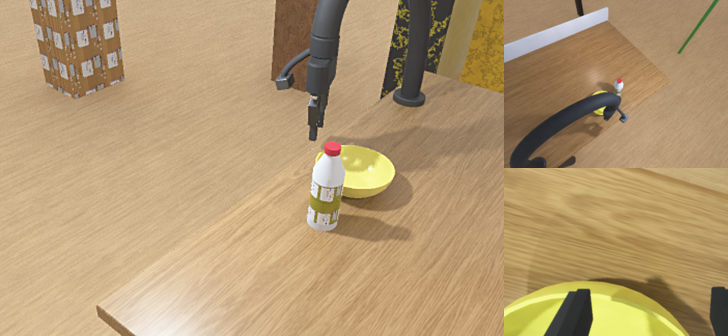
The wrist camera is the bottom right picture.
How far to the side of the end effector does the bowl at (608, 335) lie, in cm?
Left by 3.5 centimetres

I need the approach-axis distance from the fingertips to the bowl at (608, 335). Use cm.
Roughly 8.3 centimetres

